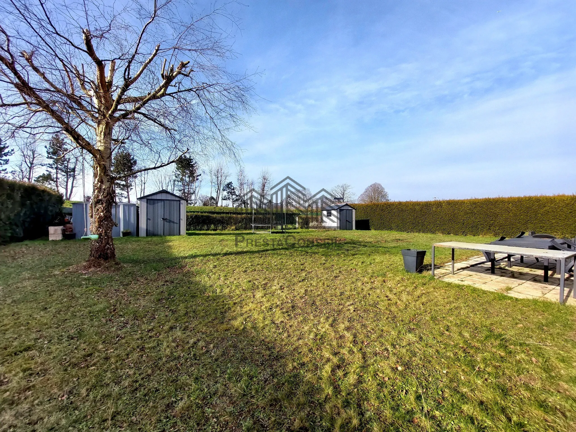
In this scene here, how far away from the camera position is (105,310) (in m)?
3.22

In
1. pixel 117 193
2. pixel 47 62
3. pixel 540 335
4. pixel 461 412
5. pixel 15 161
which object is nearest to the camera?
pixel 461 412

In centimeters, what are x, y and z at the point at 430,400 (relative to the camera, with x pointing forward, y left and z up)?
(172, -108, -140)

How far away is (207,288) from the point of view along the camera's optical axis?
13.7 ft

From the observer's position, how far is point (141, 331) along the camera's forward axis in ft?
8.90

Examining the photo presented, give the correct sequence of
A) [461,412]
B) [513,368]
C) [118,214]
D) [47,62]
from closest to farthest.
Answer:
[461,412] → [513,368] → [47,62] → [118,214]

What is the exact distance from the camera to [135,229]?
39.1 ft

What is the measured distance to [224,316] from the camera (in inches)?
123

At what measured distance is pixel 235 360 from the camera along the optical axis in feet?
7.21

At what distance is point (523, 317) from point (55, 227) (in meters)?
14.6

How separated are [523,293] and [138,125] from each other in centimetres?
785

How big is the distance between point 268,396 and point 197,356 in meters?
0.89

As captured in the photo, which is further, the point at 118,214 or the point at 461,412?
the point at 118,214

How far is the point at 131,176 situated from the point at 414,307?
6661 mm

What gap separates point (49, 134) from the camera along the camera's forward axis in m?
4.10

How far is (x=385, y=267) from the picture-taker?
5609 mm

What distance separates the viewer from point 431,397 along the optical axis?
1746 mm

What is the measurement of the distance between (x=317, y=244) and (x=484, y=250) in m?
5.59

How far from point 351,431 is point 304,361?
2.42 ft

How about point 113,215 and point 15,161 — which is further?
point 113,215

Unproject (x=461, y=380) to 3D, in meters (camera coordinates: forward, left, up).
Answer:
(1.92, -1.46, -1.39)

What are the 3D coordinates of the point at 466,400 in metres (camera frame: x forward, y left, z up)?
(1.70, -1.33, -1.38)

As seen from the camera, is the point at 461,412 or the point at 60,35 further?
the point at 60,35
